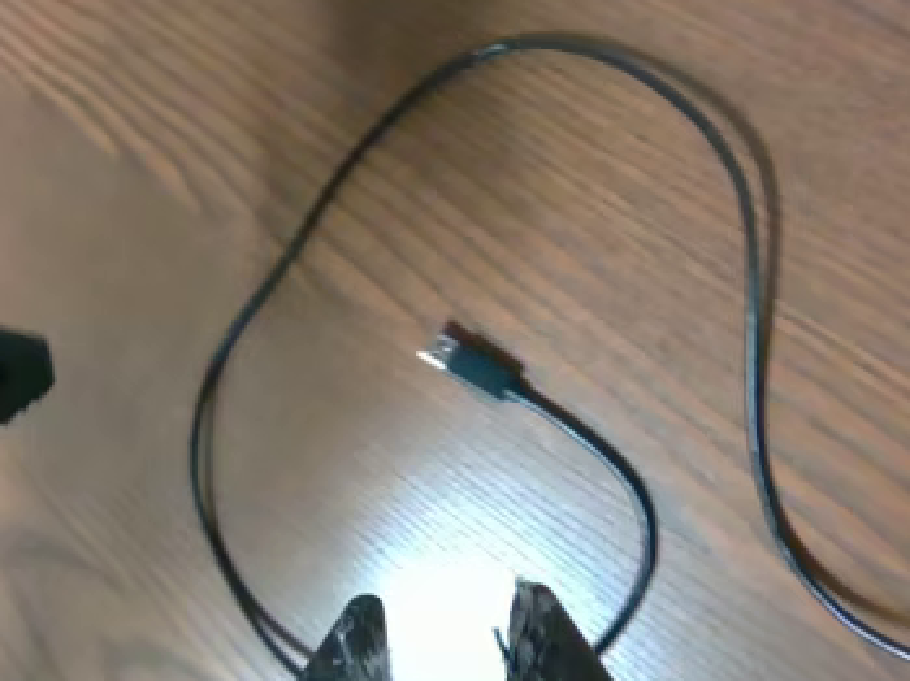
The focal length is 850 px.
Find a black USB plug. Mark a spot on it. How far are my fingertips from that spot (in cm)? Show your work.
Where the fingertips would meet: pixel (427, 677), depth ≈ 9.5 cm
Black USB plug: pixel (464, 354), depth ≈ 35.0 cm
Forward = object depth − fingertip depth = 35.0 − 9.5 = 25.5 cm
Right of the fingertips ≈ 1.5 cm
Down from the fingertips ≈ -4.0 cm
Distance = √(forward² + right² + down²) = √(25.5² + 1.5² + (-4.0)²) = 25.9 cm
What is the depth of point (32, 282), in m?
0.452
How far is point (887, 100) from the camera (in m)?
0.293
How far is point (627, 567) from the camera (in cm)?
32.5
